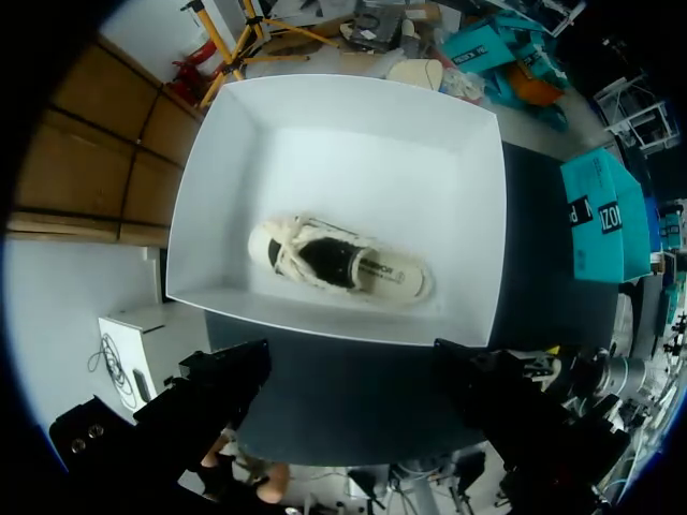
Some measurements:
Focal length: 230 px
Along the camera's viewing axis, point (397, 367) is 34.5 centimetres out.
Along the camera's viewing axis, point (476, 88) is 92.9 centimetres out.
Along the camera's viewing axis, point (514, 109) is 95.7 centimetres out.
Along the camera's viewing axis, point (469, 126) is 24.6 centimetres out.
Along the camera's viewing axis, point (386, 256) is 31.9 centimetres out.
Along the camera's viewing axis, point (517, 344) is 34.5 centimetres out.
